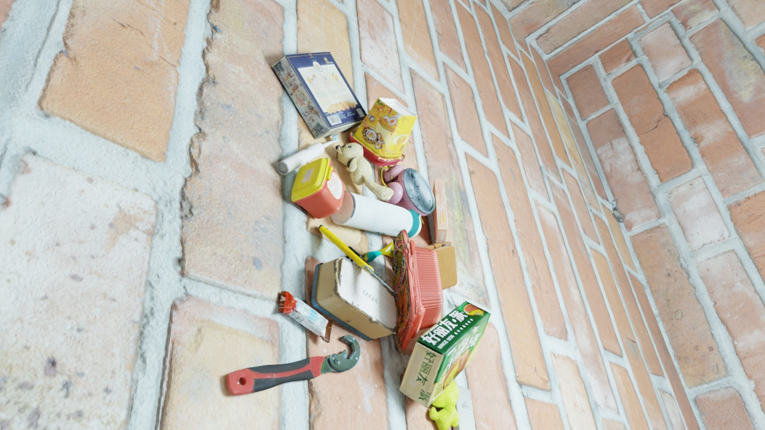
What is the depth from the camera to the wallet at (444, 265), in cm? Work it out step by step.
Edges: (437, 243), (454, 285)
Real size across the view ≈ 10.2 cm
Apparent size = √((454 - 437)² + (285 - 243)²) = 45 px
Focal length ≈ 550 px
Distance from the camera = focal length × real size / apparent size = 550 × 10.2 / 45 = 124.7 cm
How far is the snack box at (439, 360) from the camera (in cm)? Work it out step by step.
Edges: (483, 308), (404, 395)
Real size across the view ≈ 22.2 cm
Apparent size = √((483 - 404)² + (395 - 308)²) = 118 px
Distance from the camera = focal length × real size / apparent size = 550 × 22.2 / 118 = 103.5 cm
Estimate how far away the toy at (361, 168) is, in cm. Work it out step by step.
Edges: (344, 144), (384, 201)
Real size across the view ≈ 14.6 cm
Apparent size = √((384 - 344)² + (201 - 144)²) = 70 px
Distance from the camera = focal length × real size / apparent size = 550 × 14.6 / 70 = 114.7 cm
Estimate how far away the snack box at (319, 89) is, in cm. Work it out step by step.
Edges: (297, 53), (344, 131)
Real size across the view ≈ 19.7 cm
Apparent size = √((344 - 297)² + (131 - 53)²) = 91 px
Distance from the camera = focal length × real size / apparent size = 550 × 19.7 / 91 = 119.1 cm
